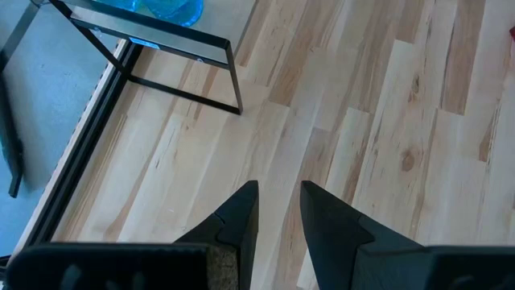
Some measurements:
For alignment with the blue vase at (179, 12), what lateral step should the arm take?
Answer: Close to 93 millimeters to the left.
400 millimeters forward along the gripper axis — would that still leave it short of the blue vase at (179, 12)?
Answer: no
